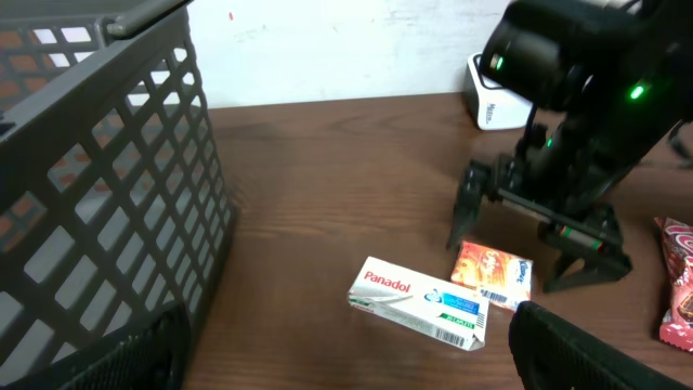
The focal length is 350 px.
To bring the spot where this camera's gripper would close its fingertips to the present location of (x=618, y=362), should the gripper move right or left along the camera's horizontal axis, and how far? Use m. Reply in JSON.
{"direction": "right", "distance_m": 0.049}

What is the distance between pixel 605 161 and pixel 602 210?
3.03 inches

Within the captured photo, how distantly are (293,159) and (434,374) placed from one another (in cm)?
35.7

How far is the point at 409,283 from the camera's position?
0.350m

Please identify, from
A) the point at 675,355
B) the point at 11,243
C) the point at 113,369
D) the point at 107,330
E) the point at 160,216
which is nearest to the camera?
the point at 113,369

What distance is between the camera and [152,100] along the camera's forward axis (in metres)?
0.233

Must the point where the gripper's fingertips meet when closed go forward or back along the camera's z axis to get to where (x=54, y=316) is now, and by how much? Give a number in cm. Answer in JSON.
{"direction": "forward", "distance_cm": 6.8}

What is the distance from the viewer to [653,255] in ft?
1.258

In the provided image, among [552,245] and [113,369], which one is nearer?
[113,369]

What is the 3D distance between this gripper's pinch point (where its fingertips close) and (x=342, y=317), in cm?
27.3

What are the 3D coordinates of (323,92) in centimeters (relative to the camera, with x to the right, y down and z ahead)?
(-5.0, -19.5, 66.7)

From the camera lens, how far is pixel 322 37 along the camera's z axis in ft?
1.975

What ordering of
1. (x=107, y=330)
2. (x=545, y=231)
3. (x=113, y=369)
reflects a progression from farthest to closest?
(x=545, y=231) > (x=107, y=330) > (x=113, y=369)

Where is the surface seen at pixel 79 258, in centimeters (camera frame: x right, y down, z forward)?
(-13.7, 3.2, 17.7)

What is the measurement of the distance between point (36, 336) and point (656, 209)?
1.940ft

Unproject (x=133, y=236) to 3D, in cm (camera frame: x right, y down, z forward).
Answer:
(-14.4, 2.7, 23.2)

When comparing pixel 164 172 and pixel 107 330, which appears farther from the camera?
pixel 164 172

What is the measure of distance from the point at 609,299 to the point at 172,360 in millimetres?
409

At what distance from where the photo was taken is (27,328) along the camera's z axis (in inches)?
5.88

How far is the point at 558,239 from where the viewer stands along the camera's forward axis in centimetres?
27.6

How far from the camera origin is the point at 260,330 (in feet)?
1.139

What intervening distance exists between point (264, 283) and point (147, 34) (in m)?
0.265

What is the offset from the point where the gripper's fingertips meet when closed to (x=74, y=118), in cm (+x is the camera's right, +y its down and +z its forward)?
(-12.5, -6.9, 6.4)

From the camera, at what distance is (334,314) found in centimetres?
35.6

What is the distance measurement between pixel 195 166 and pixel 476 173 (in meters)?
0.253

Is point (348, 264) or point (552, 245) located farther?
point (348, 264)

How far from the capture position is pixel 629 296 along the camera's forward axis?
351 millimetres
